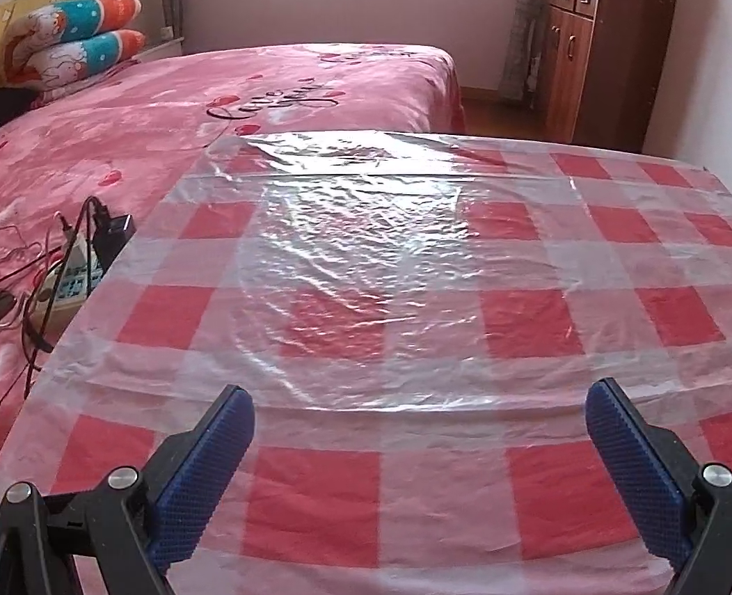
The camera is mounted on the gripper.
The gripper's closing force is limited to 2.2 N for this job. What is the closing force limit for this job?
2.2 N
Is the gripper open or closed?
The gripper is open.
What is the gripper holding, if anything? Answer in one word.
Nothing
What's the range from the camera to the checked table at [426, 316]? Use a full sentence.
The camera sees the checked table at [426, 316] at a depth of 25 centimetres.
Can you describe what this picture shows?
Two gripper fingers with blue pads reach over a table with a red-and-white checked cover, with a pink bed, a power strip with cables and a wooden cabinet beyond it.
